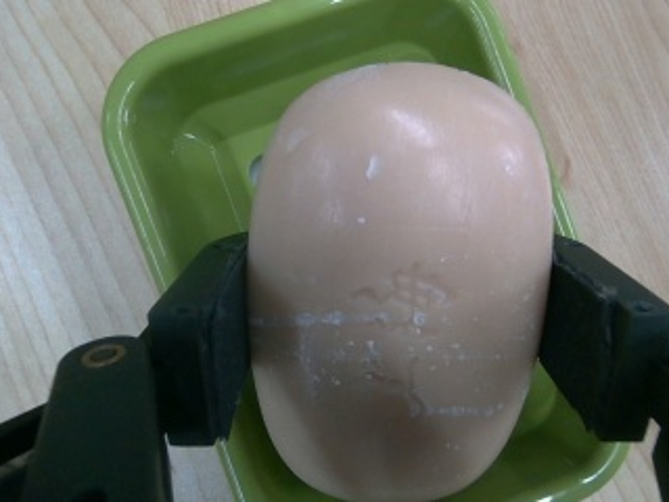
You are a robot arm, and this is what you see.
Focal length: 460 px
**Question:** Compared with the point at (x=86, y=97), is the point at (x=333, y=239) farther from the camera?
**Answer:** no

**Question:** So how far away from us is the point at (x=285, y=42) in this picture? No need to be exact.
**Answer:** approximately 4 inches

**Question:** How far from the camera would you say the point at (x=53, y=116) is? No need to be exact.
**Answer:** approximately 5 inches

